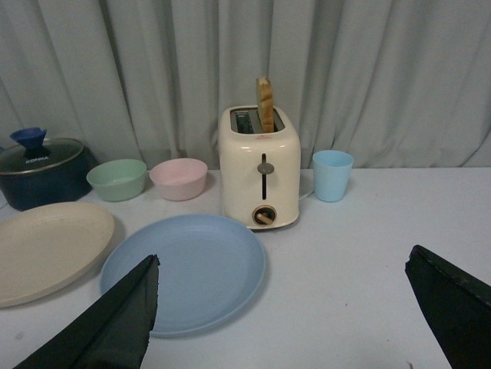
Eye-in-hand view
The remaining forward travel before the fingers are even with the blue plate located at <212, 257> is 27.7 cm.
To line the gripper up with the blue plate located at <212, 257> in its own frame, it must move 25.8 cm down.
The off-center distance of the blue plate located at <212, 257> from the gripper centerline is 6.1 cm to the left.
